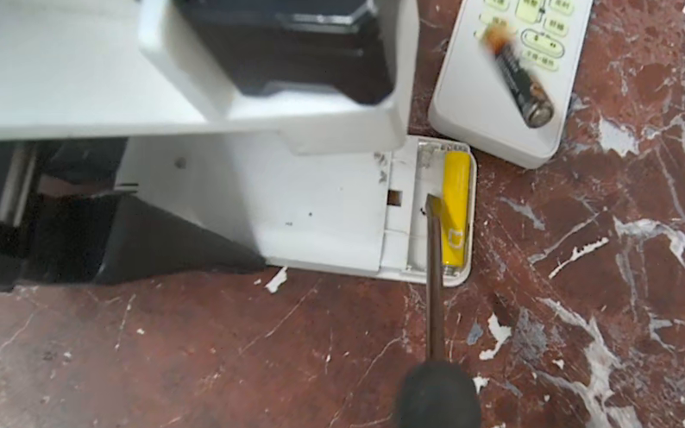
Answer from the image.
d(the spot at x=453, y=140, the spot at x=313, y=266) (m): 0.078
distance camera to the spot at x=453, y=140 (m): 0.240
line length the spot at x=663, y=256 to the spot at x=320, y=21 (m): 0.211
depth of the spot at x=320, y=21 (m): 0.087
